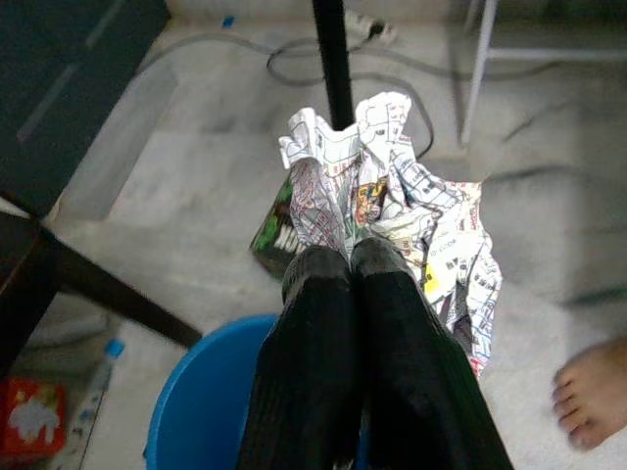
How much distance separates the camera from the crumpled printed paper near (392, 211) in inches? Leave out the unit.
4.5
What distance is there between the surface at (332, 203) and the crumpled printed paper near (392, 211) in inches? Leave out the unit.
0.8
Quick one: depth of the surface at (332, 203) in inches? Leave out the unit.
4.2
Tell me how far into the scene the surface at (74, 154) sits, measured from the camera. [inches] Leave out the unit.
39.0
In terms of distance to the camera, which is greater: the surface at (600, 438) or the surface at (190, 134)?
surface at (190, 134)
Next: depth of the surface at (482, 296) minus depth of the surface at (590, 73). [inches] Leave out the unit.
-31.4
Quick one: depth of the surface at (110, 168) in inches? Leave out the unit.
39.1
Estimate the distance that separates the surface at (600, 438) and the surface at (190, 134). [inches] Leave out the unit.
39.7
